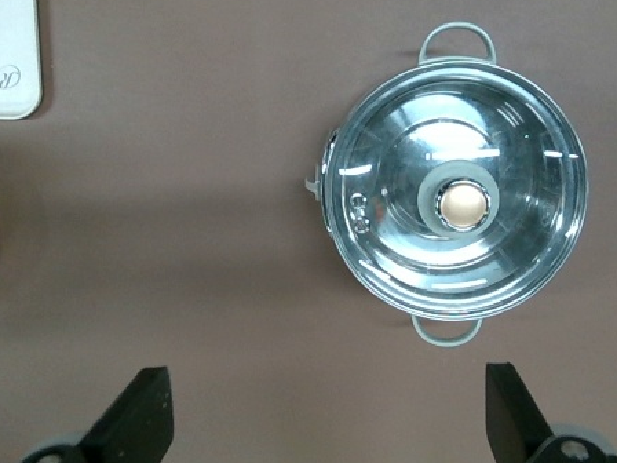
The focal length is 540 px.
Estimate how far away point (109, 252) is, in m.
0.641
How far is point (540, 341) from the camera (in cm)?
63.7
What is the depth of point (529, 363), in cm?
64.1
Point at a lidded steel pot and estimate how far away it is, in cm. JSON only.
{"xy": [456, 203], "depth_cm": 43.1}
